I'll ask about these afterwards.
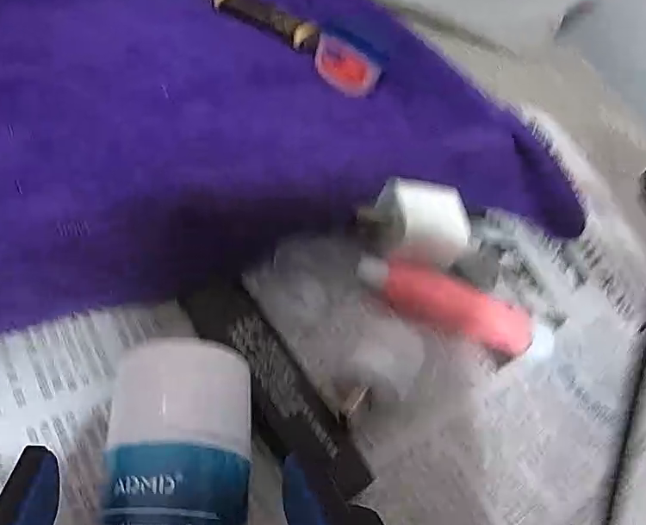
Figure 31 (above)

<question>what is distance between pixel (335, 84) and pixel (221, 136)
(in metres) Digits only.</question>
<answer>0.079</answer>
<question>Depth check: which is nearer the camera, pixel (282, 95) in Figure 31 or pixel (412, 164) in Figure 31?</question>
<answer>pixel (412, 164) in Figure 31</answer>
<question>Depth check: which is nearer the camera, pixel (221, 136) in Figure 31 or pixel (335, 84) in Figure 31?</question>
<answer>pixel (221, 136) in Figure 31</answer>
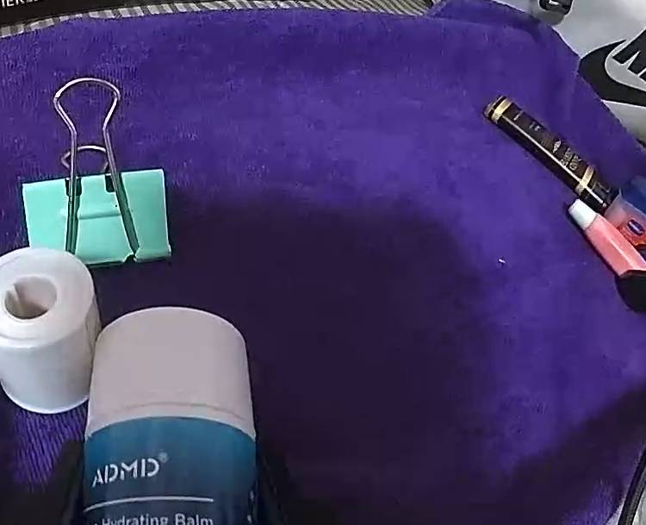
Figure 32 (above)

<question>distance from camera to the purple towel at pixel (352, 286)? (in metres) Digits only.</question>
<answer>0.167</answer>
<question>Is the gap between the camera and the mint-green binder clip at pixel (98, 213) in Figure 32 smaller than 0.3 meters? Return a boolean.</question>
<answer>true</answer>
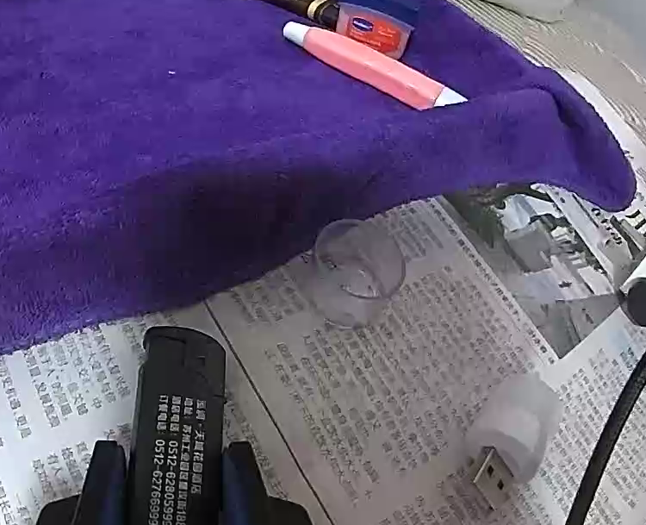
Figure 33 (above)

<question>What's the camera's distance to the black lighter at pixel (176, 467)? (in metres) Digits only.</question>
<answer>0.107</answer>
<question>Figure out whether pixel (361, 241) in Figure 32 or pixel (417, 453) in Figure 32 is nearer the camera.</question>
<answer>pixel (417, 453) in Figure 32</answer>
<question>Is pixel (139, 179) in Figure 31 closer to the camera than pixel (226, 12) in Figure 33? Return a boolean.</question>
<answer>true</answer>
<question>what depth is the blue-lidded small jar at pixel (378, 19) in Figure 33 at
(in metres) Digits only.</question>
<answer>0.221</answer>
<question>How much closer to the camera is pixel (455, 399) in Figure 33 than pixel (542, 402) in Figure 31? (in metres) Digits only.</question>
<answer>0.045</answer>
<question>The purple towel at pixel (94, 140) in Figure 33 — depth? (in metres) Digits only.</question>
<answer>0.168</answer>
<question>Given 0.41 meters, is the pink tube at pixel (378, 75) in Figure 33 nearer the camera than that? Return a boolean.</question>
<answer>true</answer>
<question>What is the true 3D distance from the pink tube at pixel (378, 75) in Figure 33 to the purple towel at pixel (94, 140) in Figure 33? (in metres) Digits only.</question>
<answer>0.121</answer>
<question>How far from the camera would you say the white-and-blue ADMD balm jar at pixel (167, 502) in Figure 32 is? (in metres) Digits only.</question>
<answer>0.079</answer>
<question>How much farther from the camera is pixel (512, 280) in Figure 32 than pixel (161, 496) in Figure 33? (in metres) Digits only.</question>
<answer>0.092</answer>
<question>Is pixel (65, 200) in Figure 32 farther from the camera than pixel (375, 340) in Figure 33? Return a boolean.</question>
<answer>false</answer>
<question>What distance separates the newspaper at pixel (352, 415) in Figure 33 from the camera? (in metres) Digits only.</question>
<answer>0.137</answer>
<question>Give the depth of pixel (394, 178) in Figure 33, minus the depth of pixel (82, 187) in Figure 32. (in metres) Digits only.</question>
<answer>0.030</answer>
